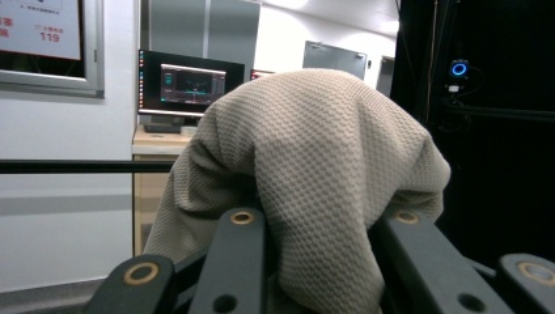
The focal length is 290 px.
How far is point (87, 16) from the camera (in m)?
1.068
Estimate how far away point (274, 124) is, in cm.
7.5
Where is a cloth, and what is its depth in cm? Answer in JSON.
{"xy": [313, 190], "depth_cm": 7.0}
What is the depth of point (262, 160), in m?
0.074
